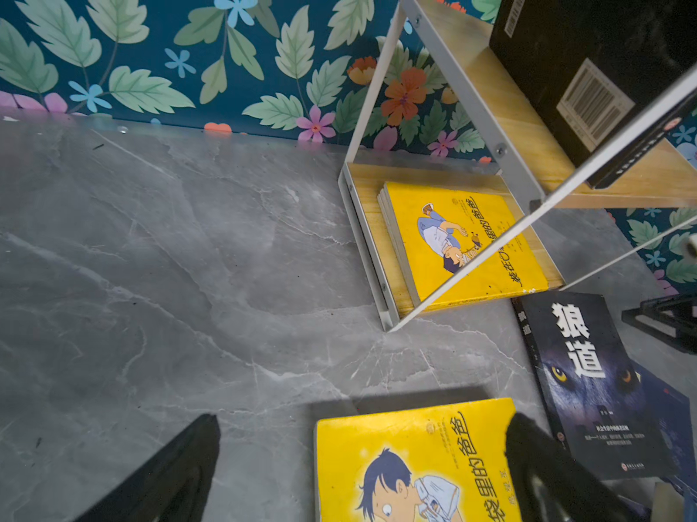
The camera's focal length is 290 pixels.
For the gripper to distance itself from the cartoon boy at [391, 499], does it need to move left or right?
Left.
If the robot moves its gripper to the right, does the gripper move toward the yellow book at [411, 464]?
Yes.
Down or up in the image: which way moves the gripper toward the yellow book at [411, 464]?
Down.
